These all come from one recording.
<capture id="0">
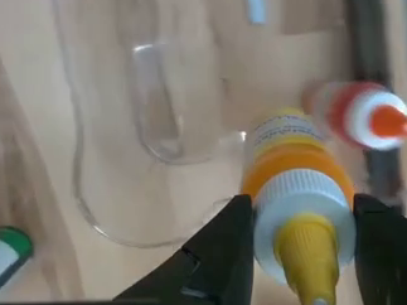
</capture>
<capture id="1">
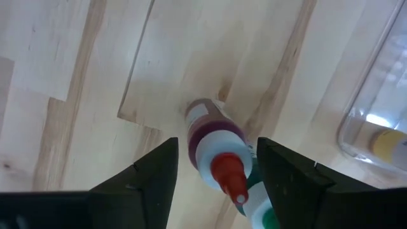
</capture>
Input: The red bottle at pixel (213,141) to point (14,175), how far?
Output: 19.9 centimetres
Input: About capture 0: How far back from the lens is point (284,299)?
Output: 30.8 centimetres
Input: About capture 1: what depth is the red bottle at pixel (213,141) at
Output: 9.7 centimetres
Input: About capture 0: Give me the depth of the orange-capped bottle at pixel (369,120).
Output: 18.1 centimetres
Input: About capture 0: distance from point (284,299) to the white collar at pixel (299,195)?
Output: 23.9 centimetres
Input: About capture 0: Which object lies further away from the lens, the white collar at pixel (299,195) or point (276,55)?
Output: Point (276,55)
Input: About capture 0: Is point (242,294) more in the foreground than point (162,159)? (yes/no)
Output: Yes
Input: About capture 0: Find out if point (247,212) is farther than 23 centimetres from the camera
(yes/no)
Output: No
